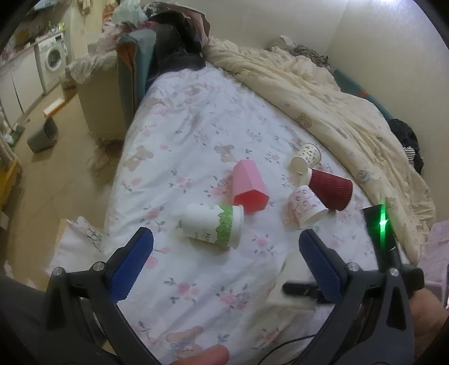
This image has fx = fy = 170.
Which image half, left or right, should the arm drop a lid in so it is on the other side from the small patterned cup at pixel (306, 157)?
Left
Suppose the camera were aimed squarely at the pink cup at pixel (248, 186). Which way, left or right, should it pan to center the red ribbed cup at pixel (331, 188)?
Right
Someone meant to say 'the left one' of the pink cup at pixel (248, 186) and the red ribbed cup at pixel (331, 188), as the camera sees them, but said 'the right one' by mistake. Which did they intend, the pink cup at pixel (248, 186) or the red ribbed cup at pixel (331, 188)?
The pink cup
